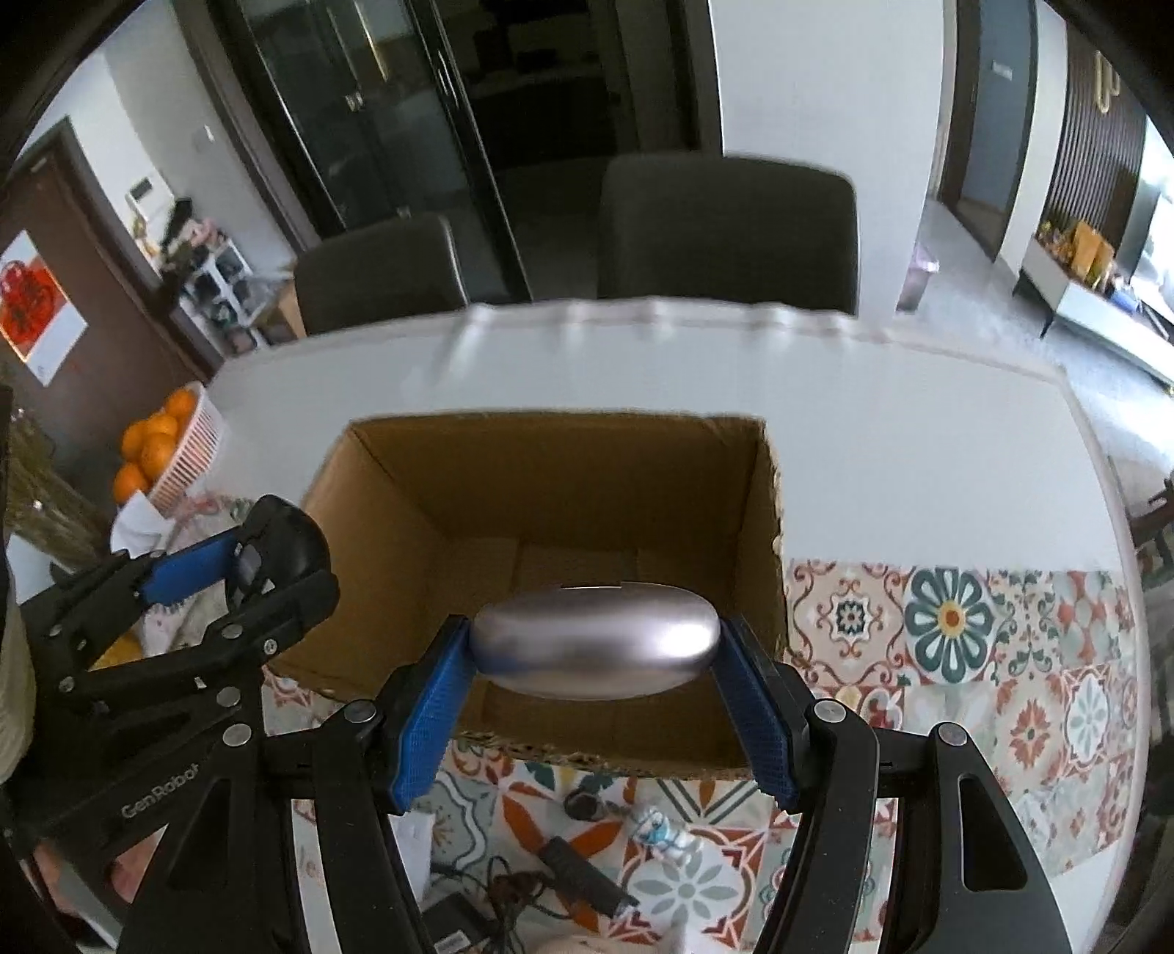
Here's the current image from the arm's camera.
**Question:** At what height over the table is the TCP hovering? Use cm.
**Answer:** 18.3 cm.

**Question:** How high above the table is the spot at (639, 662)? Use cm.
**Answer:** 21.0 cm.

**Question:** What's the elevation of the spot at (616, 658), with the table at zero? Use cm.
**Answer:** 21.2 cm.

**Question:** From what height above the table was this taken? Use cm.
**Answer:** 31.1 cm.

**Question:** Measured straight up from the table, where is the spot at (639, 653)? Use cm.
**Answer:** 21.1 cm.

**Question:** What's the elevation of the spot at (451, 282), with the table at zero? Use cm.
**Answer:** 2.2 cm.

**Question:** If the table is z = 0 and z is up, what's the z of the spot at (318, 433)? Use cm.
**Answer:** 0.0 cm.

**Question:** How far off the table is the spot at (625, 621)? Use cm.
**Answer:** 21.2 cm.

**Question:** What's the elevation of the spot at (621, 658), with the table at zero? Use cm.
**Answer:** 21.1 cm.

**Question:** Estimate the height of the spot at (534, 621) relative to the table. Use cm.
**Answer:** 21.5 cm.

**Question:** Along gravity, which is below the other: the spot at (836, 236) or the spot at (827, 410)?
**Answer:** The spot at (827, 410).

